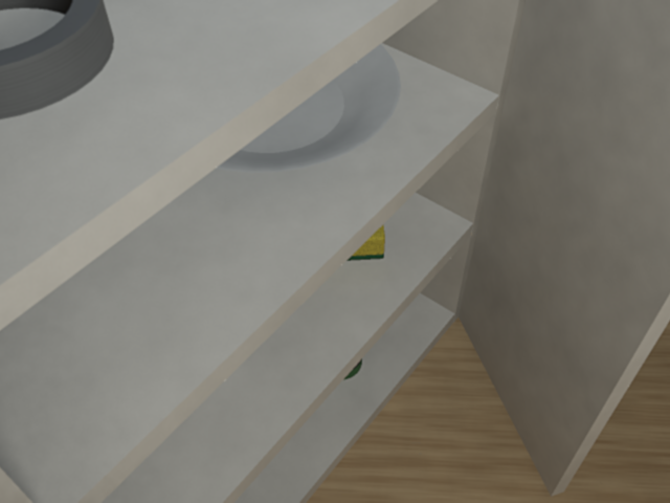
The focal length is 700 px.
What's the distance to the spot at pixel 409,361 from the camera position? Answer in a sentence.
In this image, the depth of the spot at pixel 409,361 is roughly 73.6 cm.

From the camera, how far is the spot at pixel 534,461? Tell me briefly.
The depth of the spot at pixel 534,461 is 67.3 cm.

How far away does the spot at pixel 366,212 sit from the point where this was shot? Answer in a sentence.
The distance from the camera to the spot at pixel 366,212 is 46.6 cm.

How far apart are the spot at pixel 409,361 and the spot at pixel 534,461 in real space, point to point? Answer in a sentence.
A string stretched from the spot at pixel 409,361 to the spot at pixel 534,461 would measure 15.9 cm.

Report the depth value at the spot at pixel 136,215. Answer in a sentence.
From the look of it, the spot at pixel 136,215 is 27.8 cm from the camera.

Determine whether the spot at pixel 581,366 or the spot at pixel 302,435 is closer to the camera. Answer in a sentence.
Checking the spot at pixel 581,366 against the spot at pixel 302,435, the one with less depth is the spot at pixel 581,366.

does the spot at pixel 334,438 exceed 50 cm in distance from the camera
Yep

